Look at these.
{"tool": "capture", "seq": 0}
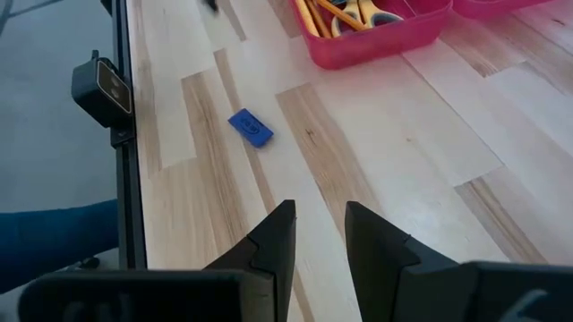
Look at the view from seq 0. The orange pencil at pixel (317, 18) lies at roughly 30.8 cm from the camera.
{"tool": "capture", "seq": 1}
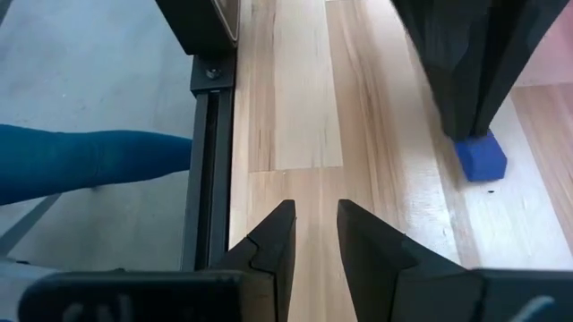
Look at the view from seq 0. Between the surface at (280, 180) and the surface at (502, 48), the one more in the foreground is the surface at (280, 180).
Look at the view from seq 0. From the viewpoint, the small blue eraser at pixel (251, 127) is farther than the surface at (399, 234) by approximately 18.6 cm.
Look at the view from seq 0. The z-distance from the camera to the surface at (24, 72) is 198.4 cm.
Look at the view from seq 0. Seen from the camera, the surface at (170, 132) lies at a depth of 28.5 cm.
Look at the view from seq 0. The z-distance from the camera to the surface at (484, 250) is 18.4 cm.
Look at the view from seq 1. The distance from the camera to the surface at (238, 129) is 15.5 cm.
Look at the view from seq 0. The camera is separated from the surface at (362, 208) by 9.5 cm.
